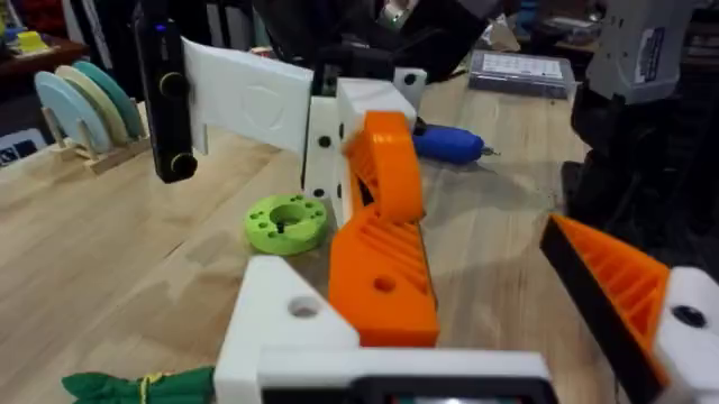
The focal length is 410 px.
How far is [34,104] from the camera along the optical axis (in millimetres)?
2525

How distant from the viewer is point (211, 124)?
28.9 cm

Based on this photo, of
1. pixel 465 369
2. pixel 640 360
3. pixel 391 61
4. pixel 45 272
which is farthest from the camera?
pixel 45 272

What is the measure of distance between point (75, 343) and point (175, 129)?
0.646 ft

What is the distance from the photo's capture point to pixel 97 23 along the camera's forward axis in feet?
7.936

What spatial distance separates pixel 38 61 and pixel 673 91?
160.2 cm

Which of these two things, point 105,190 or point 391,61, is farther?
point 105,190

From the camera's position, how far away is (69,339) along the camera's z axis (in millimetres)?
331

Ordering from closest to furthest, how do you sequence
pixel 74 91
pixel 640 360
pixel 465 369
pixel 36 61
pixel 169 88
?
pixel 465 369 → pixel 640 360 → pixel 169 88 → pixel 74 91 → pixel 36 61

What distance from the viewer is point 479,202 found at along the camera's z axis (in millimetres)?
498

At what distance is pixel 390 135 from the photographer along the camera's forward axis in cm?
17.3

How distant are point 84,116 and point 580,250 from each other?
554 millimetres

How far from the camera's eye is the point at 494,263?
1.356 ft

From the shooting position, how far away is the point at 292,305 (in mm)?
133

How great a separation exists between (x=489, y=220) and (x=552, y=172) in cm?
16.2

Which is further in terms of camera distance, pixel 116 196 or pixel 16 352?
pixel 116 196

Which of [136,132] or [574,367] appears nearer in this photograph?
[574,367]

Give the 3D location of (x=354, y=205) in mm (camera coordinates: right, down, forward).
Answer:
(-1, 0, 200)

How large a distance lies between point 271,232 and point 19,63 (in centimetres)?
131.8

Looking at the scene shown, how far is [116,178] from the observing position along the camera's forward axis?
20.61 inches

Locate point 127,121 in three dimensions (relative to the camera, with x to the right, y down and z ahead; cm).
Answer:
(-30.5, -11.2, 54.5)

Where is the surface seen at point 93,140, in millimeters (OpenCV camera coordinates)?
(-337, -84, 525)

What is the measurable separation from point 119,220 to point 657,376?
0.487 meters
